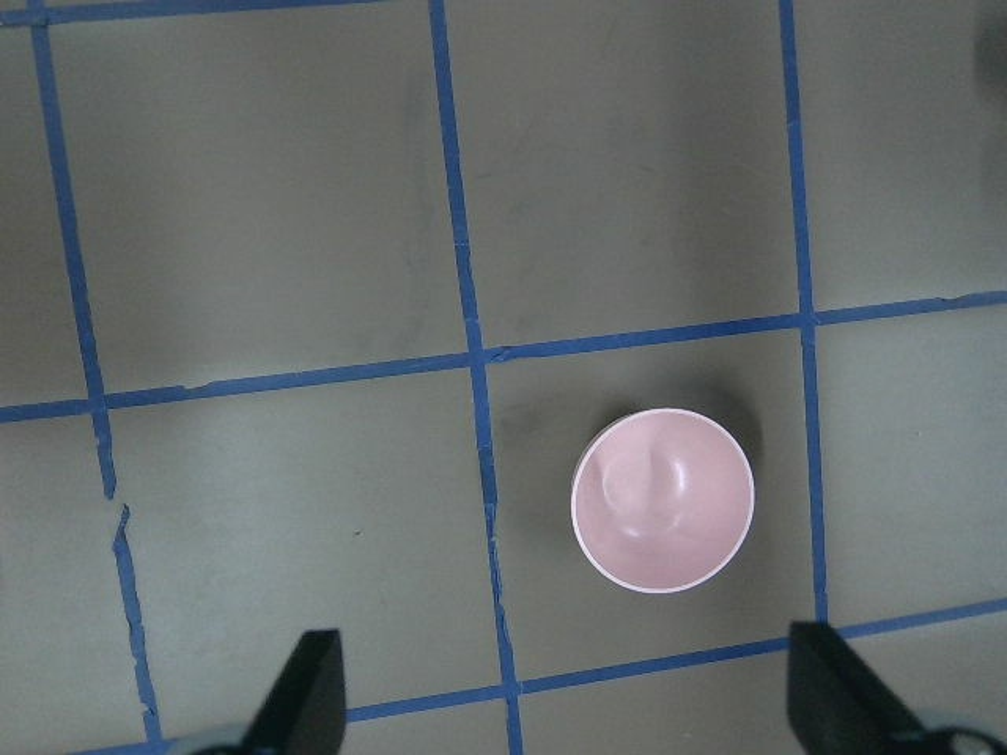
the bowl est. width	12 centimeters
the bowl range from camera	51 centimeters
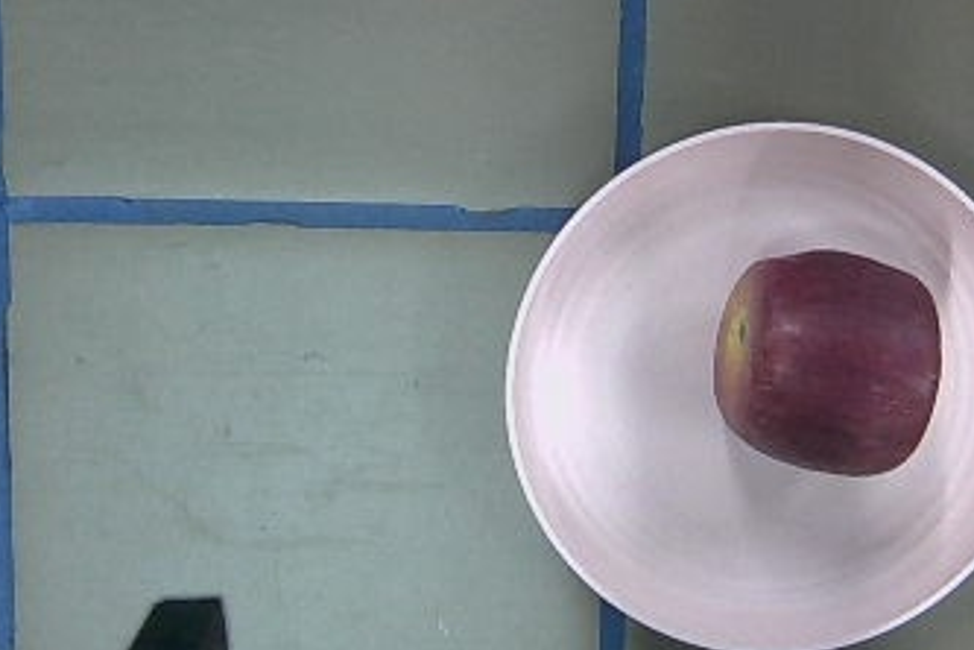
the apple est. width	8 centimeters
the apple range from camera	44 centimeters
